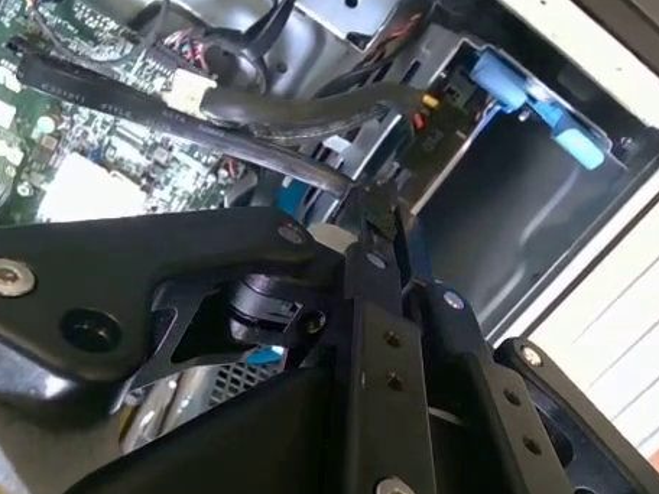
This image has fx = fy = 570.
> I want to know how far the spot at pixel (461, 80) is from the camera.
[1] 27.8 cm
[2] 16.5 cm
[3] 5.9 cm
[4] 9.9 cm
[2]
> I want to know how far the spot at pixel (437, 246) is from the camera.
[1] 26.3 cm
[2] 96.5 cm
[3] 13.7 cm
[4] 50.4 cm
[1]
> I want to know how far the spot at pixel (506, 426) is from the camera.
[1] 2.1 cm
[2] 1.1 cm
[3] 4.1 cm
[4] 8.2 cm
[4]
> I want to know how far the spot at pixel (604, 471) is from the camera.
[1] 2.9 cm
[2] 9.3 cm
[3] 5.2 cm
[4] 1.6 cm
[2]
